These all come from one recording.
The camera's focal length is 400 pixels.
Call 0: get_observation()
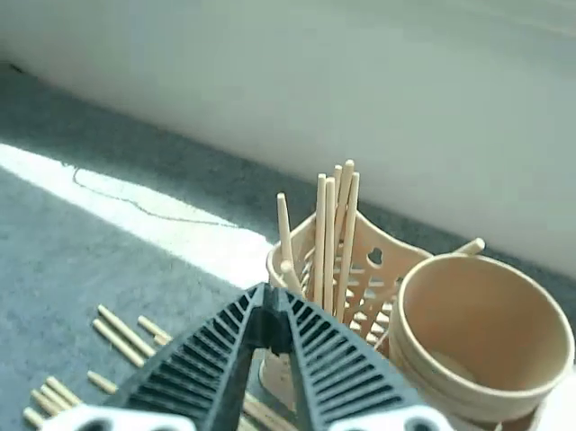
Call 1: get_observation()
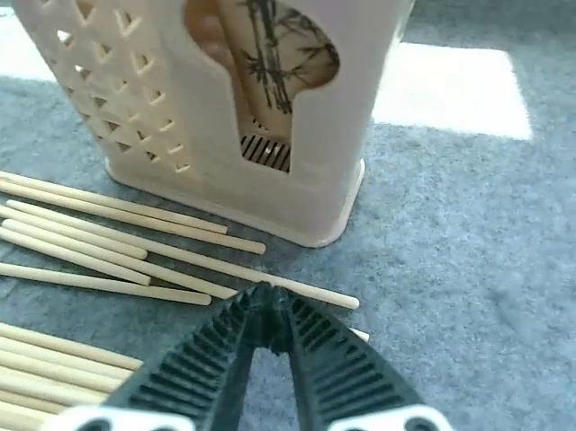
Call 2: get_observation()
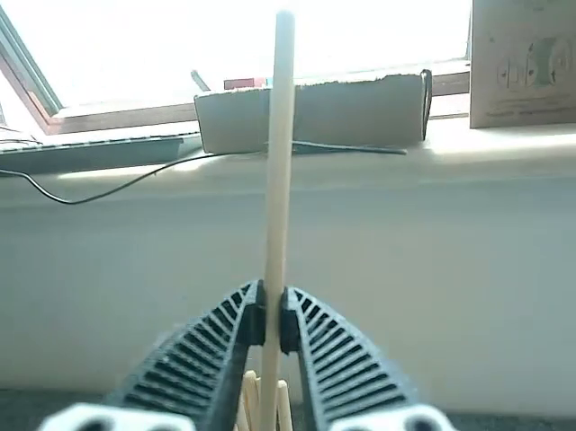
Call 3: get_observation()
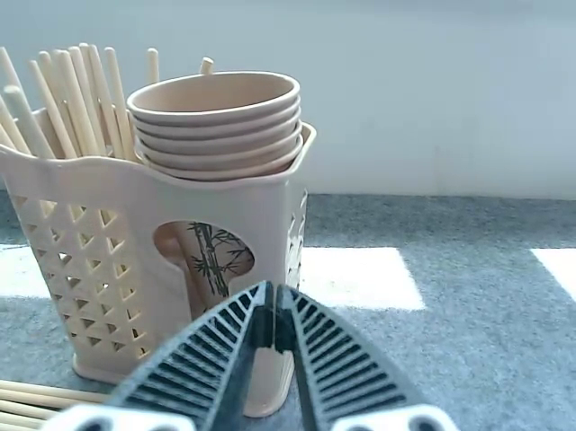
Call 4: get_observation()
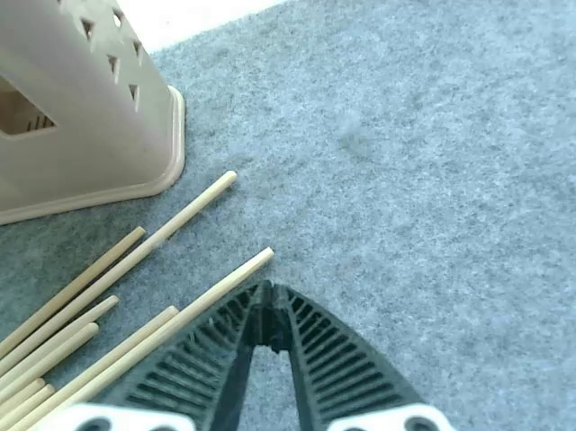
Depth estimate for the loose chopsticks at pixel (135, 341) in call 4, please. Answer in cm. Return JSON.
{"value_cm": 17.4}
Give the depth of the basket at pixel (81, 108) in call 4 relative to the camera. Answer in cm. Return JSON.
{"value_cm": 15.4}
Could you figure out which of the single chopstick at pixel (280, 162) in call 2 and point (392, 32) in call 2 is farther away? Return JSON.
{"value": "point (392, 32) in call 2"}
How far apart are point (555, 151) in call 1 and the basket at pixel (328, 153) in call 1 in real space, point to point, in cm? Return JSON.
{"value_cm": 18.7}
